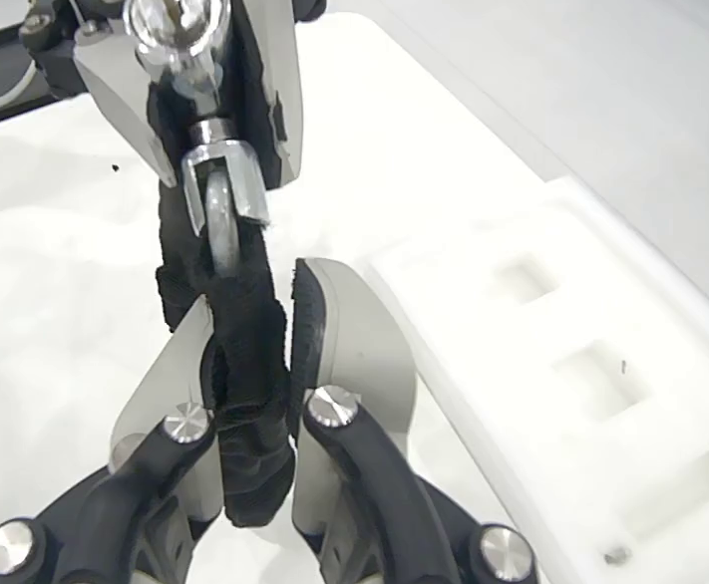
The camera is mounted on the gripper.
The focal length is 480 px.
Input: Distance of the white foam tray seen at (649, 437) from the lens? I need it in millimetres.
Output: approx. 351 mm
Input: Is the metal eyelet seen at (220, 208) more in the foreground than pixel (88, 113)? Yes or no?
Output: yes
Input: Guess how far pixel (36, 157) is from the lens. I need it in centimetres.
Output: approx. 51.0 cm
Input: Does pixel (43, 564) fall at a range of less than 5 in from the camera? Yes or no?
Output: yes
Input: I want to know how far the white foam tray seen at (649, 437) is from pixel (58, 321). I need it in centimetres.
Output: approx. 48.1 cm
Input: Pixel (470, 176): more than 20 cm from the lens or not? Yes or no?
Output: yes
